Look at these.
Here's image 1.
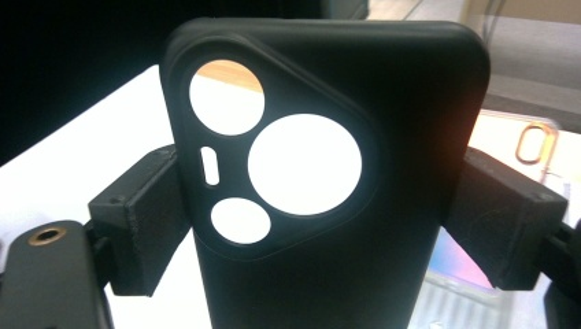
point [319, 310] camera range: 3.8 in
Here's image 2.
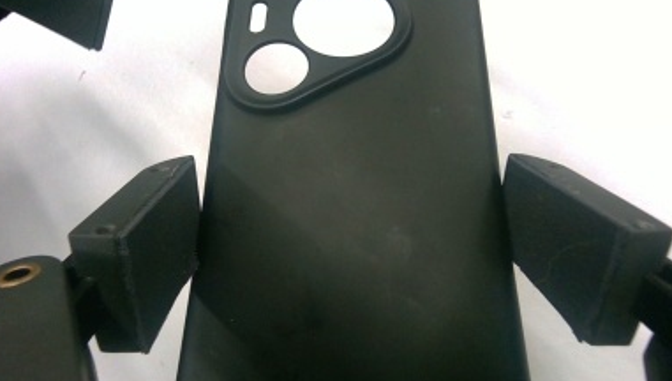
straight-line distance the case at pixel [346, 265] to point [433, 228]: 0.9 in
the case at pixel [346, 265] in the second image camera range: 3.6 in
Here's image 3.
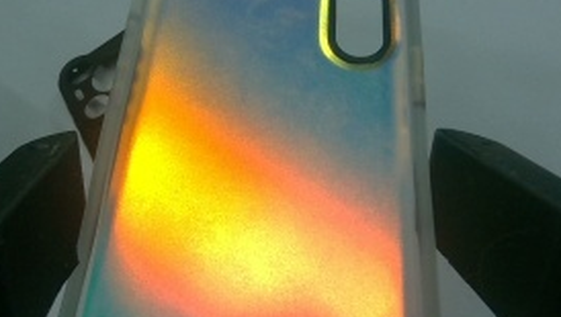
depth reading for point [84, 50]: 11.7 in
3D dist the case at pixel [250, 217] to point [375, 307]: 1.1 in
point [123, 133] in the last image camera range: 3.5 in
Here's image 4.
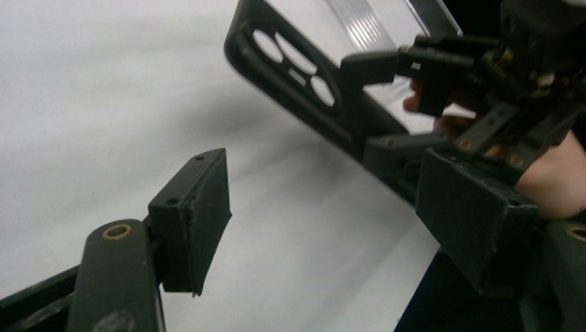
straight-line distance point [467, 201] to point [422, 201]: 1.0 in
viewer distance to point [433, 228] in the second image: 3.6 in
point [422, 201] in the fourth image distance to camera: 4.2 in
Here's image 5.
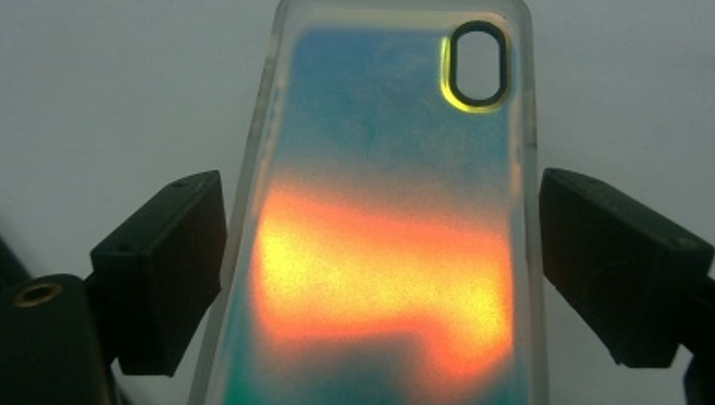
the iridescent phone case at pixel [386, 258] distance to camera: 3.4 in
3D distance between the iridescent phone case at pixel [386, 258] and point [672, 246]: 2.0 in
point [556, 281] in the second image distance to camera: 3.2 in
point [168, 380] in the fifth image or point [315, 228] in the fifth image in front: point [315, 228] in the fifth image
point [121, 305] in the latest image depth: 2.6 in
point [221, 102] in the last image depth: 6.5 in
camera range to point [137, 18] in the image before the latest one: 8.0 in
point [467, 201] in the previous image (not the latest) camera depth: 3.2 in
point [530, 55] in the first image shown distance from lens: 62.7 in
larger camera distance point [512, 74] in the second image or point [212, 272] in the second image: point [512, 74] in the second image
